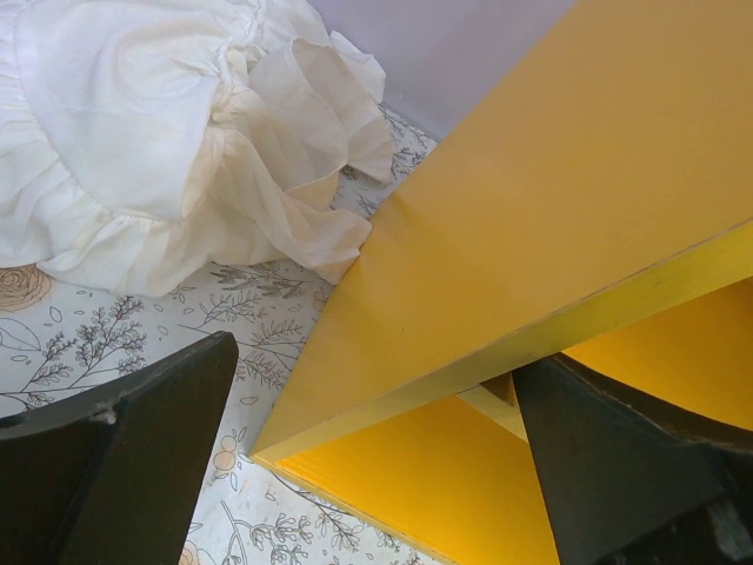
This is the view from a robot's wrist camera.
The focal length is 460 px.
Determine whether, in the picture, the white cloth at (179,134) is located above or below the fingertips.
Above
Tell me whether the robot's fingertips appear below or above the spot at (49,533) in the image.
Above
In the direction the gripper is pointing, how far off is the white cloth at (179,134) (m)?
0.13
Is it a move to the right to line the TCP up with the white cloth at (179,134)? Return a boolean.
False
